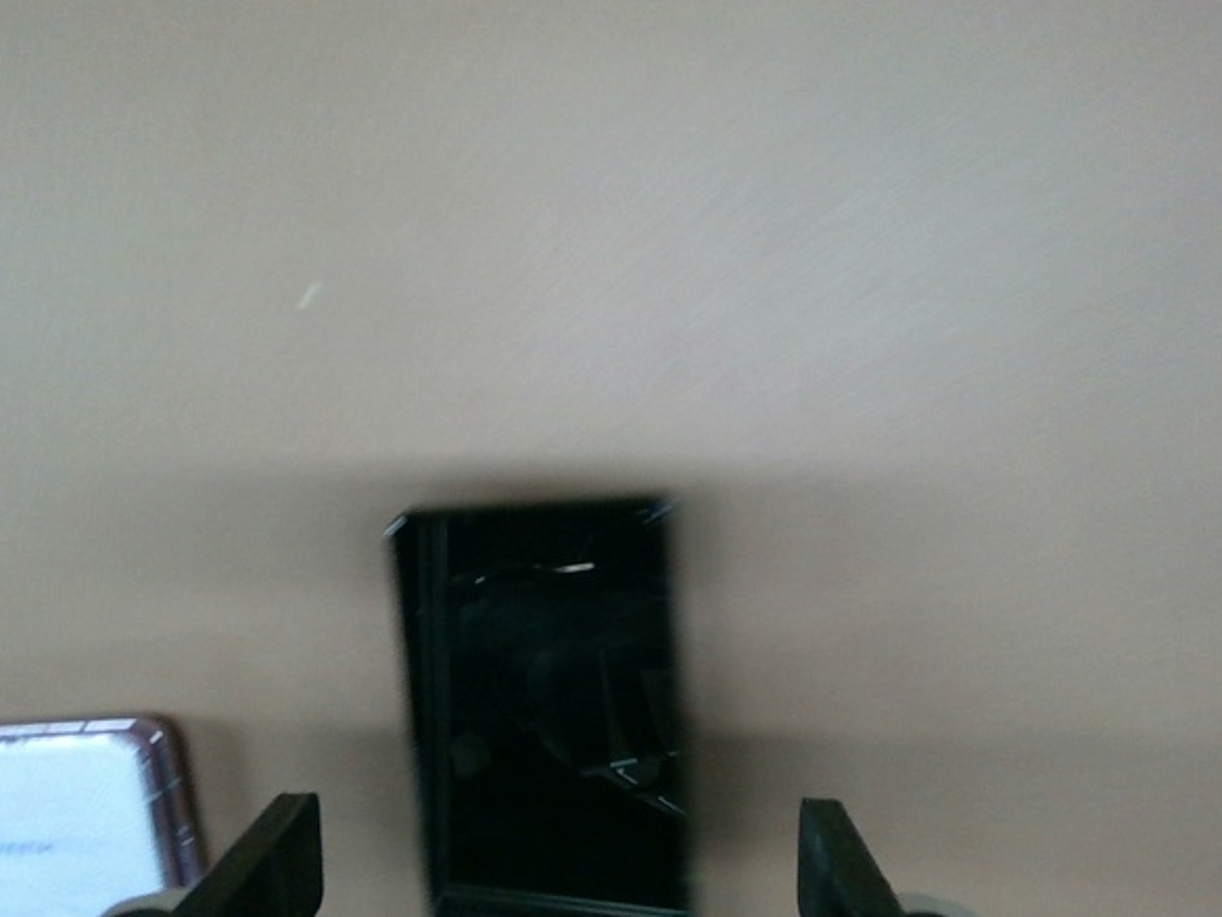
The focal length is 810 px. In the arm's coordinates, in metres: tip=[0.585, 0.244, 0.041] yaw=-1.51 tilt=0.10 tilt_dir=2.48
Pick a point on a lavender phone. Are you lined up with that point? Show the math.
Lavender phone: pixel (55, 807)
Spot straight below the gripper: (579, 741)
Offset right in the image ≈ -0.143 m
Offset up in the image ≈ -0.022 m
Image right, in the arm's axes = (cos(yaw), sin(yaw)) = (cos(-1.51), sin(-1.51)) = (0.061, -0.998)
Image up, in the arm's axes = (-sin(yaw), cos(yaw)) = (0.998, 0.061)
Move = offset right · image right + offset up · image up = -0.143 · (0.061, -0.998) + (-0.022) · (0.998, 0.061) = (-0.031, 0.141) m
Target = tip + move = (0.585, 0.244) + (-0.031, 0.141) = (0.554, 0.385) m
Length of the move = √((-0.031)² + 0.141²) = 0.144 m
Lined up (within 0.02 m)? 0.144 ≥ 0.02, so no
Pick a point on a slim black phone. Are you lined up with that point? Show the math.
Slim black phone: pixel (544, 732)
Spot straight below the gripper: (579, 741)
Offset right in the image ≈ -0.009 m
Offset up in the image ≈ 0.003 m
Image right, in the arm's axes = (cos(yaw), sin(yaw)) = (cos(-1.51), sin(-1.51)) = (0.061, -0.998)
Image up, in the arm's axes = (-sin(yaw), cos(yaw)) = (0.998, 0.061)
Move = offset right · image right + offset up · image up = -0.009 · (0.061, -0.998) + 0.003 · (0.998, 0.061) = (0.002, 0.009) m
Target = tip + move = (0.585, 0.244) + (0.002, 0.009) = (0.587, 0.253) m
Length of the move = √(0.002² + 0.009²) = 0.009 m
Lined up (within 0.02 m)? 0.009 < 0.02, so yes
